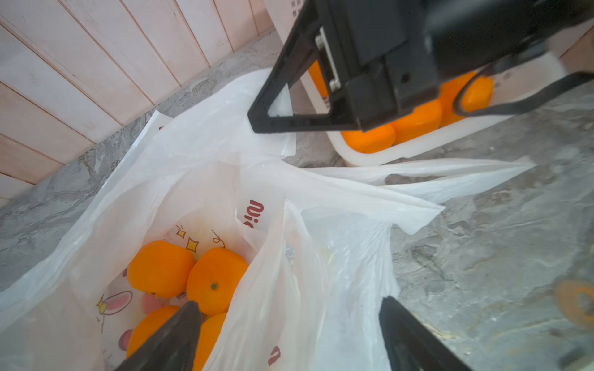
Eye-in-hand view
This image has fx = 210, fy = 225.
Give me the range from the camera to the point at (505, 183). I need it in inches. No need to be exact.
12 inches.
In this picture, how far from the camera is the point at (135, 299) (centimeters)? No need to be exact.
28 centimeters.
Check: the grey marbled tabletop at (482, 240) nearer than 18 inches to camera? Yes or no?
Yes.
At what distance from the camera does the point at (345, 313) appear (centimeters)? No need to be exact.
25 centimeters.
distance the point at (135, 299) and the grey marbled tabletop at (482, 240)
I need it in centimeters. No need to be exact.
47 centimeters.
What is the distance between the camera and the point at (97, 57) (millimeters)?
352 millimeters.
